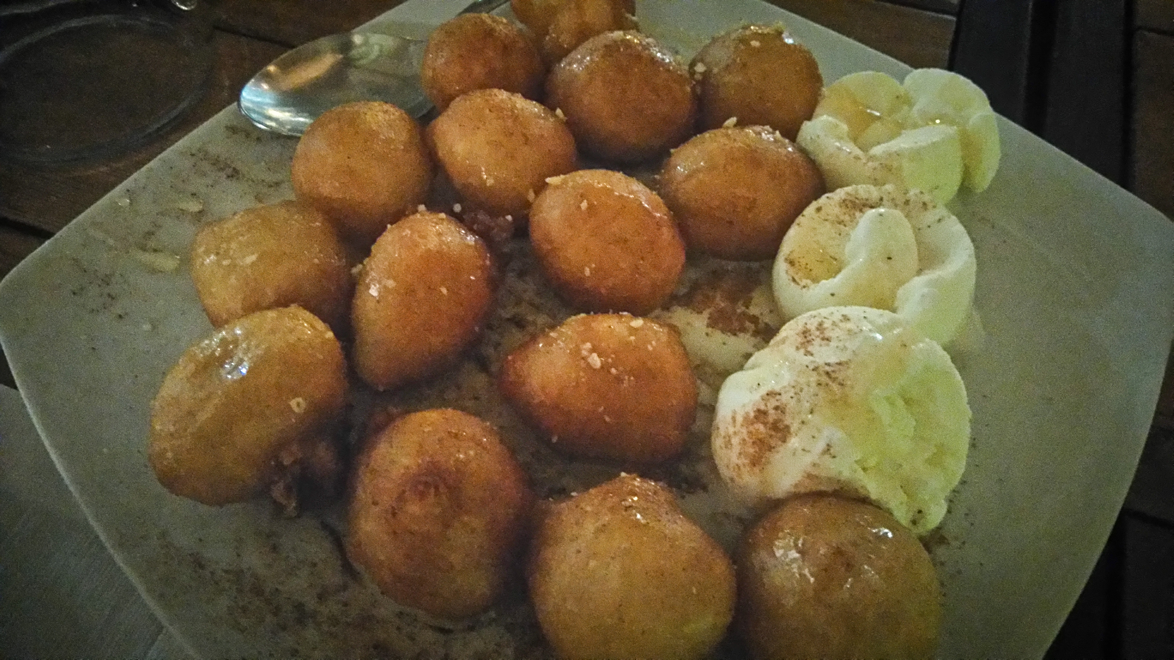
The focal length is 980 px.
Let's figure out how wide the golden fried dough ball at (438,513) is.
~36mm
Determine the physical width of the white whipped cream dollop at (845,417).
~53mm
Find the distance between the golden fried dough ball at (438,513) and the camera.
~188mm
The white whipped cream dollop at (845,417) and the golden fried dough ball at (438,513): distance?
~84mm
